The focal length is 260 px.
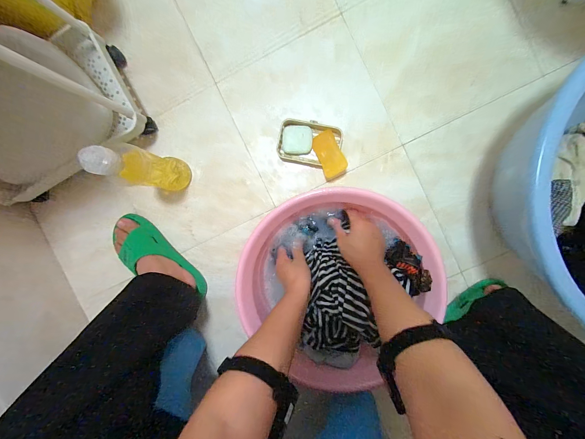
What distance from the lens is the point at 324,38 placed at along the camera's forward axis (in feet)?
1.76

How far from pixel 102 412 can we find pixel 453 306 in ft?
1.99

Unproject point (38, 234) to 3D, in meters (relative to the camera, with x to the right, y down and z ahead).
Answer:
(-0.571, 0.033, 0.581)

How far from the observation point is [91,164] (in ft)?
1.16

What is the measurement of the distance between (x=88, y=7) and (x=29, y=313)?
0.65 m

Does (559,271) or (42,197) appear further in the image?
(42,197)

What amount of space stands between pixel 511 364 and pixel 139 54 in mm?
909

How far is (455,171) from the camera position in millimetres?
516

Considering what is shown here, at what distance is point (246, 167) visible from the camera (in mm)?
569

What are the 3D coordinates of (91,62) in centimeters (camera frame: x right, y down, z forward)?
(-41.4, -32.5, 53.3)

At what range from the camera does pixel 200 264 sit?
1.960ft

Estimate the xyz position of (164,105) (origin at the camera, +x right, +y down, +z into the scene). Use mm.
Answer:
(-281, -250, 567)

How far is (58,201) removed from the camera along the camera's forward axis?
0.58 meters

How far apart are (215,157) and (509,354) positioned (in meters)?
0.65

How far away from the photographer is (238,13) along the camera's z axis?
1.801 ft

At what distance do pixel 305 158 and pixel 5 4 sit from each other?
605mm

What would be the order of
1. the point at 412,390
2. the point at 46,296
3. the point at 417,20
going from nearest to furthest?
1. the point at 412,390
2. the point at 417,20
3. the point at 46,296

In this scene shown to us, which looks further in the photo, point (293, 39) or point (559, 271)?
point (293, 39)

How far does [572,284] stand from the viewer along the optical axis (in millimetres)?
341

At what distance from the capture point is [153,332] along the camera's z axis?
43.0cm

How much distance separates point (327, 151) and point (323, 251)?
0.660 ft

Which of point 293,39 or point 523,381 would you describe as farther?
point 293,39

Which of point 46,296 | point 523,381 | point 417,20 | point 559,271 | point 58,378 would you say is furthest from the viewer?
point 46,296
